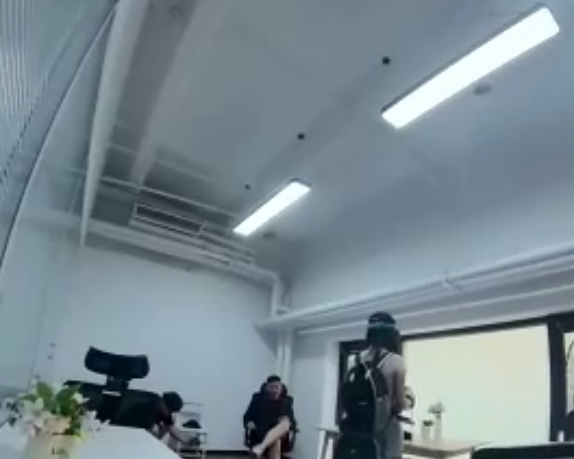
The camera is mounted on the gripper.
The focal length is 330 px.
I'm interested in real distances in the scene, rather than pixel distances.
The point at (42,157) and the point at (201,120) sit about 8 feet from each other.
The point at (362,316) and the point at (327,9) sit about 11 feet from each other.
The point at (155,155) and the point at (220,125) sit about 3 feet from each other.
Looking through the camera, the point at (155,155) is about 12 feet away.
In this image, the depth of the point at (362,316) is roughly 13 feet.
The range from the camera to the point at (327,9) is 7 feet.
The depth of the point at (42,157) is 3 feet.
